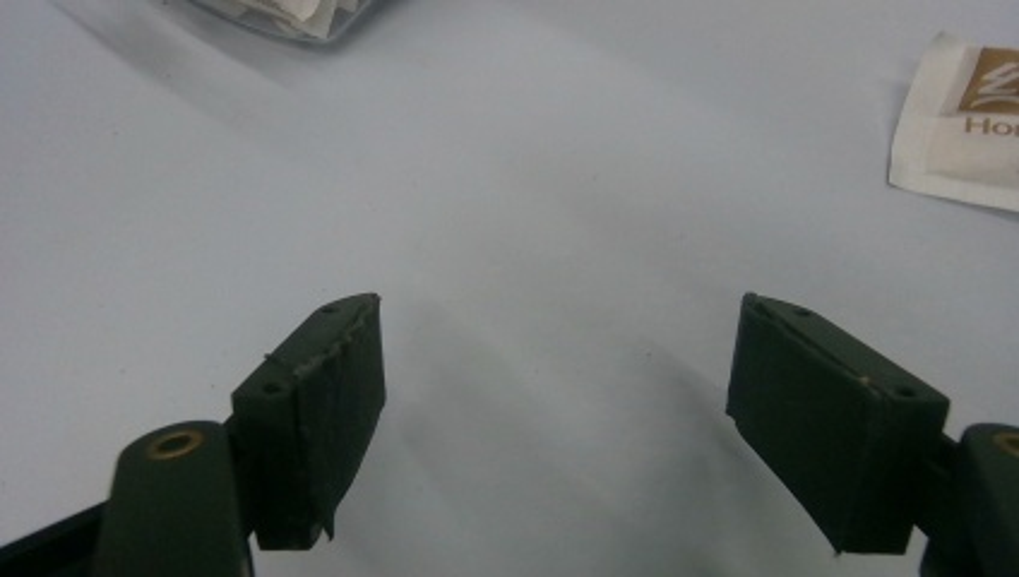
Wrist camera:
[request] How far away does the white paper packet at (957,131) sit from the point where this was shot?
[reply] 5.6 in.
